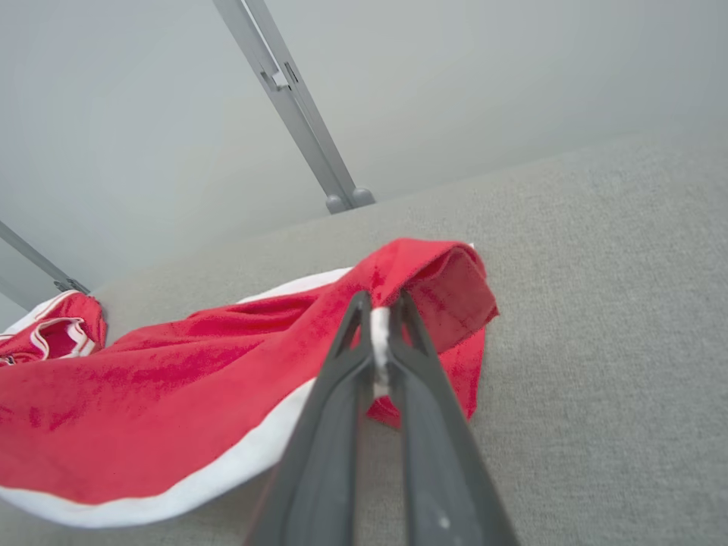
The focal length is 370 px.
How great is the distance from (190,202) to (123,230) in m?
0.273

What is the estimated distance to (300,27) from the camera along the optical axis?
1.936ft

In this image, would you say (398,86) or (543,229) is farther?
(398,86)

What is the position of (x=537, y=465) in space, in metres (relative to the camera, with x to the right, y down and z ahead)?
(0.092, 0.103, 0.196)

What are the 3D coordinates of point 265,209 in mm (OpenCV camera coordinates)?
(-229, -147, 877)

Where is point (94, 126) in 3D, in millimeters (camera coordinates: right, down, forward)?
(-577, -314, 789)

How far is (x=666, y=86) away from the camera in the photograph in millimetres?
556

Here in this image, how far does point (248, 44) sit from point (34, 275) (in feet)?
3.445

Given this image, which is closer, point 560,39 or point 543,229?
point 543,229

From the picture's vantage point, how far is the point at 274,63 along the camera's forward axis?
637 millimetres

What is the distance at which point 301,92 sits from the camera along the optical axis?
0.666m

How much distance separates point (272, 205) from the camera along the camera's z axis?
86.3 centimetres

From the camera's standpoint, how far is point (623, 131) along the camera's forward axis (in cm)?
61.4

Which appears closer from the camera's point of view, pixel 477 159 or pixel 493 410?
pixel 493 410

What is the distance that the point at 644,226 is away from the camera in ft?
0.904

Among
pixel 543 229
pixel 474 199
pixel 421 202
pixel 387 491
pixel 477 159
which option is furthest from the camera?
pixel 477 159

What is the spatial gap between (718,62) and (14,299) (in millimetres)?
1527

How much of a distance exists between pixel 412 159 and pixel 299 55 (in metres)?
0.269

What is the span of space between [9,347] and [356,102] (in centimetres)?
62.9

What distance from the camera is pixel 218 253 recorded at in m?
0.519

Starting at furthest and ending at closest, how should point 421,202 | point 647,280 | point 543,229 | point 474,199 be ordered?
point 421,202
point 474,199
point 543,229
point 647,280

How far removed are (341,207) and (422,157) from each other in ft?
0.693

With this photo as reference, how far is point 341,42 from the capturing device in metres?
0.596
